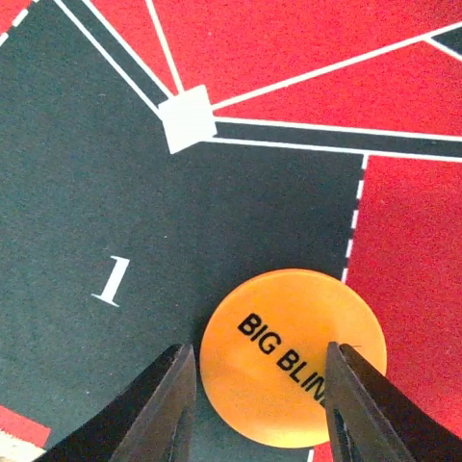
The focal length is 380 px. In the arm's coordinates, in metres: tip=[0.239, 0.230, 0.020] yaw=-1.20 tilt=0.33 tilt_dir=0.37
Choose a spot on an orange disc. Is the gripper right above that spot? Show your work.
Orange disc: pixel (265, 355)
Going straight down, the gripper lands at: (259, 362)
Offset right in the image ≈ 0.001 m
Offset up in the image ≈ 0.002 m
Image right, in the arm's axes = (cos(yaw), sin(yaw)) = (cos(-1.20), sin(-1.20)) = (0.362, -0.932)
Image up, in the arm's axes = (-sin(yaw), cos(yaw)) = (0.932, 0.362)
Move = offset right × image right + offset up × image up = 0.001 × (0.362, -0.932) + 0.002 × (0.932, 0.362) = (0.002, 0.000) m
Target = tip + move = (0.239, 0.230) + (0.002, 0.000) = (0.241, 0.230) m
Length of the move = √(0.002² + 0.000²) = 0.002 m
Lined up (within 0.02 m)? 0.002 < 0.02, so yes
